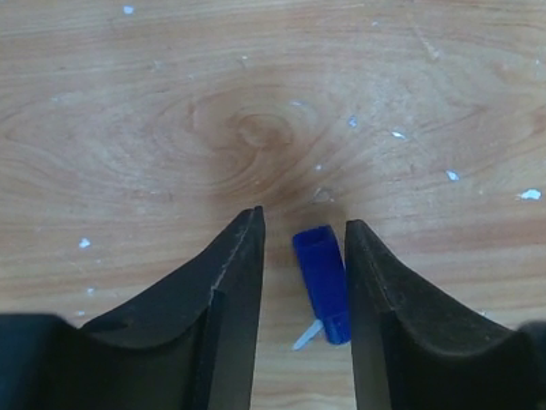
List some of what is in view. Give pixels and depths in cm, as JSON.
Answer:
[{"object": "blue pen cap", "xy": [322, 278], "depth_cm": 14.9}]

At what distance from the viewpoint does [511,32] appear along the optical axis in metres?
0.145

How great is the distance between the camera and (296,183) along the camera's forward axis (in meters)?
0.154

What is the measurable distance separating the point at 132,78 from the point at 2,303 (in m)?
0.076

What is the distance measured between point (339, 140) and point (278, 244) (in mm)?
35

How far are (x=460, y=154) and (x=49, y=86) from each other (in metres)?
0.117

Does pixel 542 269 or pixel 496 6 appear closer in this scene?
pixel 496 6

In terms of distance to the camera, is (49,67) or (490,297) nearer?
(49,67)

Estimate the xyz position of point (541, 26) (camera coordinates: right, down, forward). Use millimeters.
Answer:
(77, -51, 145)

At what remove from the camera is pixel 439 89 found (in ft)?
0.488

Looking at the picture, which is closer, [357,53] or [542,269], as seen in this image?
[357,53]

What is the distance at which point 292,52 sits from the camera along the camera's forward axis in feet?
0.473

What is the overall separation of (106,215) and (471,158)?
10.8 centimetres

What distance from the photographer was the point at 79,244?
6.16 inches

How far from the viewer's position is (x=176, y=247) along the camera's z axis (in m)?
0.158

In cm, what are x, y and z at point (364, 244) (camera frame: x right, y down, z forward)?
(2.0, 0.9, 11.9)

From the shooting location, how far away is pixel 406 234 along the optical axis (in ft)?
0.525

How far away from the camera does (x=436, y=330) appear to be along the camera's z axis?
2.95 inches
